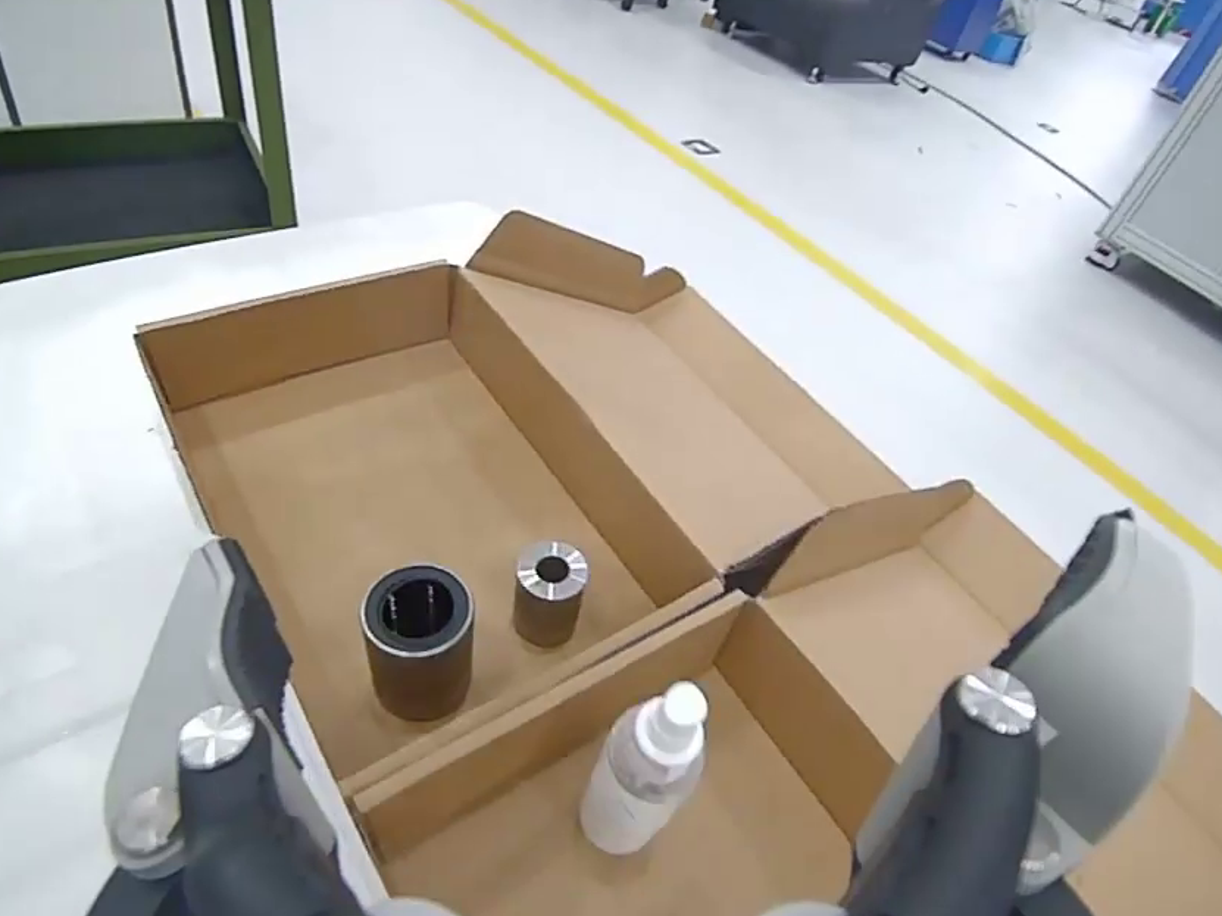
What size is the dark hollow cylinder located at 418,641 along its longest edge? I need it in millimetres. Use a full sentence. The longest visible dimension of the dark hollow cylinder located at 418,641 is 81 millimetres.
For a 73 millimetres opening, is the dark hollow cylinder located at 418,641 narrow enough? yes
Guess how far the white bottle is from the lens. I need it in millimetres. Use a full sentence. The white bottle lies at roughly 267 millimetres from the camera.
Tell me how far into the scene the dark hollow cylinder located at 418,641 sits, measured from the camera. I need it in millimetres. Use a full sentence. Measured from the camera, the dark hollow cylinder located at 418,641 is 317 millimetres away.
what depth is the green cart at
I need it in millimetres. Use a full sentence. Measured from the camera, the green cart is 952 millimetres away.
Let me know the depth of the smaller metal cylinder located at 549,596. I need it in millimetres. Use a full sentence. The camera sees the smaller metal cylinder located at 549,596 at a depth of 368 millimetres.
